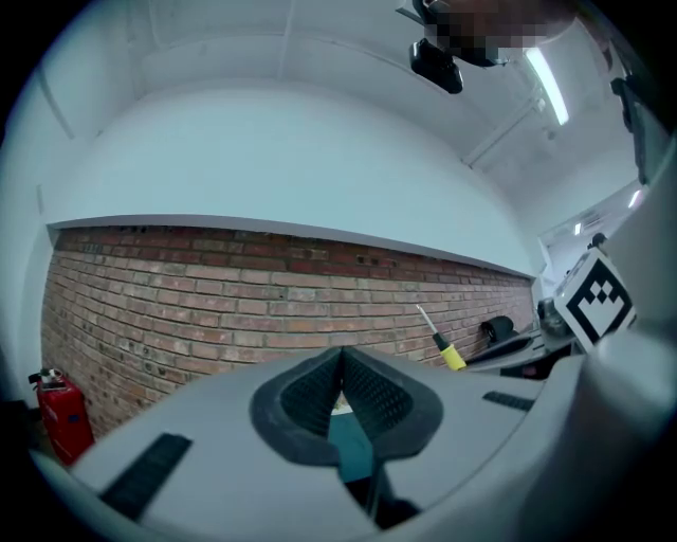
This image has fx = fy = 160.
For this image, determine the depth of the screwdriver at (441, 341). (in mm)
170
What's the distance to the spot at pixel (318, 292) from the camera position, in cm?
62.2
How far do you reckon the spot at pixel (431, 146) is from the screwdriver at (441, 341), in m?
1.831
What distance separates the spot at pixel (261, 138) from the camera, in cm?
59.8
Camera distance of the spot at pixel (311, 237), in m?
0.679
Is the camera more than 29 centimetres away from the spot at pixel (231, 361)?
Yep
